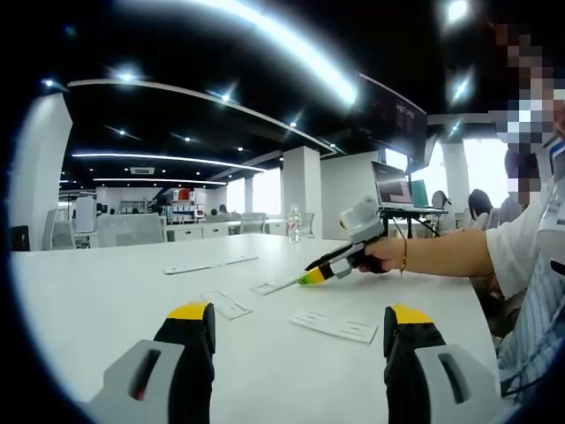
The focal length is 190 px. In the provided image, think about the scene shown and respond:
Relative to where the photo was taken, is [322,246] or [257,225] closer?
[322,246]

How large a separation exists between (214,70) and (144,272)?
8.849ft

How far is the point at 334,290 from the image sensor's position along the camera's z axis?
0.31 m

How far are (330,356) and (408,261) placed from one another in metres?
0.24

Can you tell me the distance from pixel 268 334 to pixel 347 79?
2882 millimetres

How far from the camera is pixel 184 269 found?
0.41 metres

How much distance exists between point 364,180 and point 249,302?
4.93m

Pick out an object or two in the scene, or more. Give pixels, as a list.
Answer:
- thin bracelet (404, 257)
- white short sleeve (521, 243)

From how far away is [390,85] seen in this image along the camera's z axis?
203.3 cm

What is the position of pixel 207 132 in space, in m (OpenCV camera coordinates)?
(-1.981, -1.908, 3.542)

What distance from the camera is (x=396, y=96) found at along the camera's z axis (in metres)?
0.75

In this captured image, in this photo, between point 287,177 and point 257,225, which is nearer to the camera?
point 257,225

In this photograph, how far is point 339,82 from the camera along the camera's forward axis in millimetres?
2033

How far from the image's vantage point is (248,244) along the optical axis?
33.21 inches

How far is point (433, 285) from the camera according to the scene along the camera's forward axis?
260 mm

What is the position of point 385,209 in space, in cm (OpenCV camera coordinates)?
(40.3, -3.7, 77.5)

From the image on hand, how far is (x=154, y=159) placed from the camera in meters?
4.18
